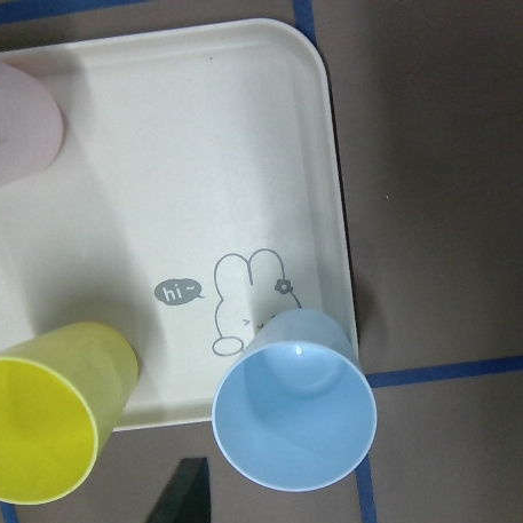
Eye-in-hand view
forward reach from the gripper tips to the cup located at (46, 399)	13.1 cm
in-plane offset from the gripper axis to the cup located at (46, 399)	17.4 cm left; 2.6 cm down
